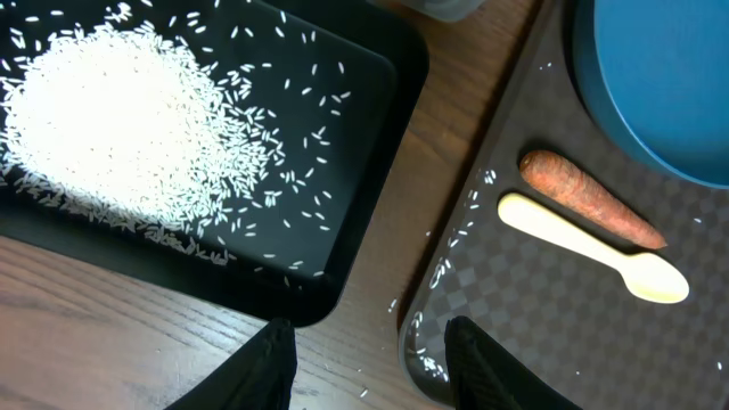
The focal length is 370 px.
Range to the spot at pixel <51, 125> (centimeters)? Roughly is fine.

22 centimeters.

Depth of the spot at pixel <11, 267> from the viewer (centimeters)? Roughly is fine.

22 centimeters.

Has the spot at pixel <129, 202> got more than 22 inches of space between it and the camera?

No.

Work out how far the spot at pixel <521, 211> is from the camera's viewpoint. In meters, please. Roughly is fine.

0.26 meters.

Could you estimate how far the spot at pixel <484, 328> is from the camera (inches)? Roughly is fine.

10 inches.

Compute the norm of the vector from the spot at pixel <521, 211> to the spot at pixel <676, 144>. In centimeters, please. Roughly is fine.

13 centimeters.

